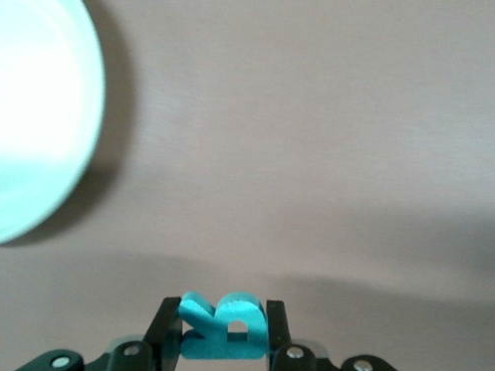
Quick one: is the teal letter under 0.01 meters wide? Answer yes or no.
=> no
